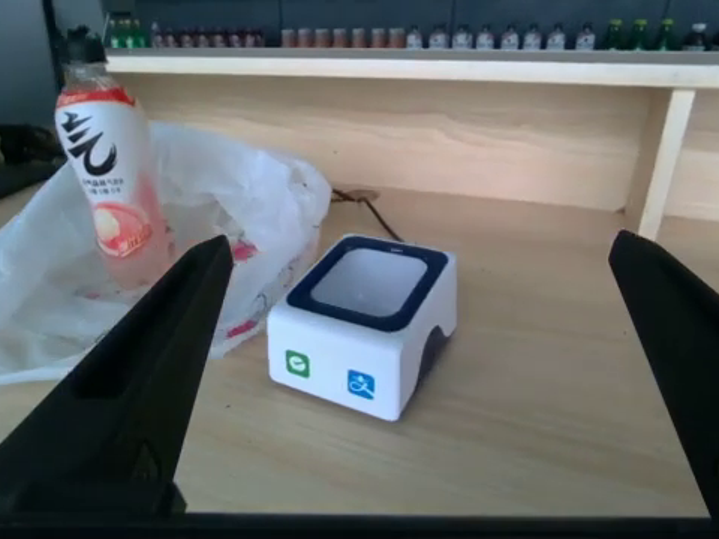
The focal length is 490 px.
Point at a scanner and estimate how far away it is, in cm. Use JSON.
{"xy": [360, 325], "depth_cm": 29.9}
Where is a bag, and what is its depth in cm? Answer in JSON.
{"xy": [2, 324], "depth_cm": 37.5}
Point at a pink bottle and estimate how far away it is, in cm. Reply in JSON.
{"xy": [107, 178], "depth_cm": 40.7}
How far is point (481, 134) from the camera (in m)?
0.606
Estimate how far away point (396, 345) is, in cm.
27.9
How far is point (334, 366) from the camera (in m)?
0.299
